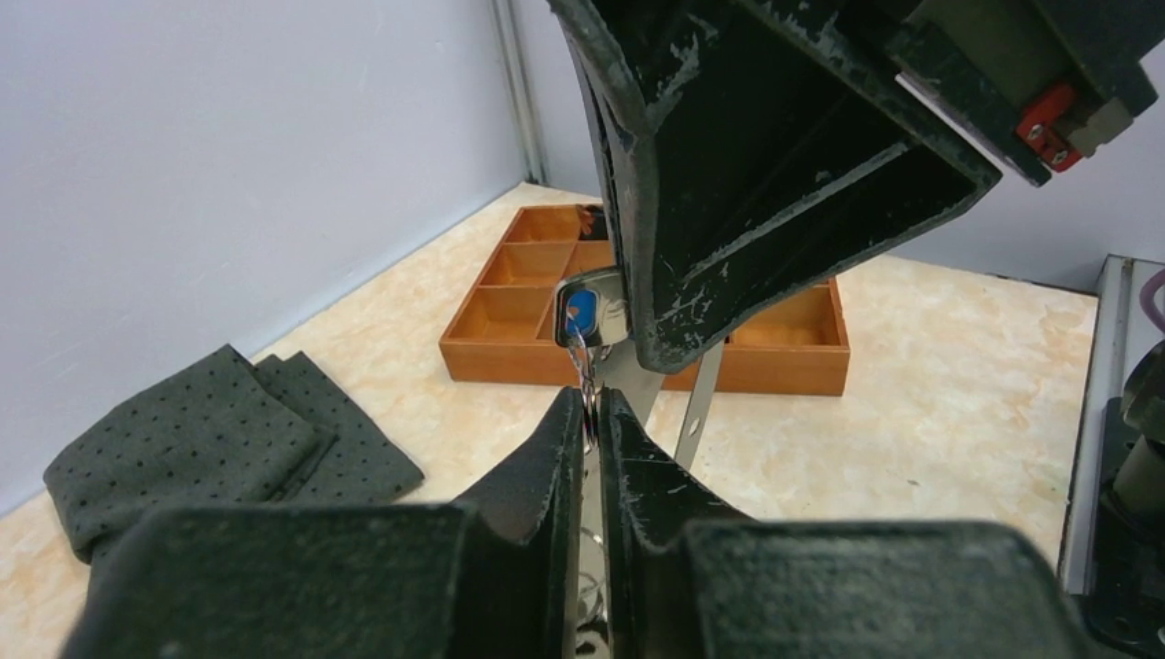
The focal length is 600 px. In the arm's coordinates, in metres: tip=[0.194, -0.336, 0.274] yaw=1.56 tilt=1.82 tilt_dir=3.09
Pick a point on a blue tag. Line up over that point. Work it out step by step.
Blue tag: at (584, 301)
Spot straight below the gripper: (592, 406)
Gap right in the image ≈ 0.003 m
Gap up in the image ≈ 0.003 m
Image right, in the arm's axes = (cos(yaw), sin(yaw)) = (cos(1.56), sin(1.56)) = (0.011, 1.000)
Image up, in the arm's axes = (-sin(yaw), cos(yaw)) = (-1.000, 0.011)
Move = gap right * image right + gap up * image up = 0.003 * (0.011, 1.000) + 0.003 * (-1.000, 0.011) = (-0.003, 0.003) m
Target = tip + move = (0.194, -0.336) + (-0.003, 0.003) = (0.191, -0.333) m
Distance to move = sqrt((-0.003)^2 + 0.003^2) = 0.004 m
Lined up already (within 0.02 m)? 0.004 < 0.02, so yes
